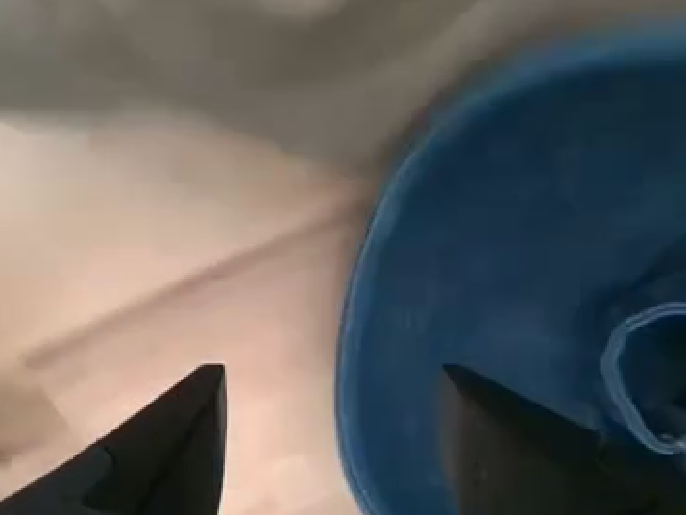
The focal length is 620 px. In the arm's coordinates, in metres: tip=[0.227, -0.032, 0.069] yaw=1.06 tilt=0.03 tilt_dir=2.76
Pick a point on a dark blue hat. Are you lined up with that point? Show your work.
Dark blue hat: at (663, 137)
Going straight down, the gripper lands at: (312, 257)
Error right in the image ≈ 0.078 m
Error up in the image ≈ 0.040 m
Image right, in the arm's axes = (cos(yaw), sin(yaw)) = (cos(1.06), sin(1.06)) = (0.489, 0.872)
Image up, in the arm's axes = (-sin(yaw), cos(yaw)) = (-0.872, 0.489)
Move = error right × image right + error up × image up = 0.078 × (0.489, 0.872) + 0.040 × (-0.872, 0.489) = (0.003, 0.088) m
New position = tip + move = (0.227, -0.032) + (0.003, 0.088) = (0.230, 0.056) m
Length of the move = √(0.003² + 0.088²) = 0.088 m
Lined up (within 0.02 m)? 0.088 ≥ 0.02, so no
